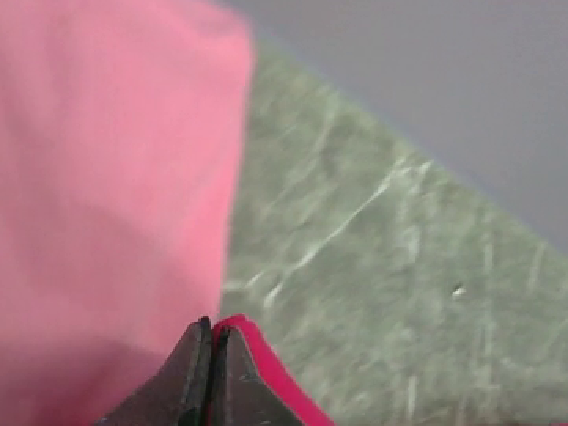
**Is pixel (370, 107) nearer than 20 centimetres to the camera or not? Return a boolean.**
False

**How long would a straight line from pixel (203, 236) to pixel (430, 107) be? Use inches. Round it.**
9 inches.

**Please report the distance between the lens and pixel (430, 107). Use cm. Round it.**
44 centimetres.

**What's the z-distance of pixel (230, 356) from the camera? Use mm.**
117 millimetres.

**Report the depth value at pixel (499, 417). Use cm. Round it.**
50 centimetres.

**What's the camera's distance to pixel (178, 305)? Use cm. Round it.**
27 centimetres.

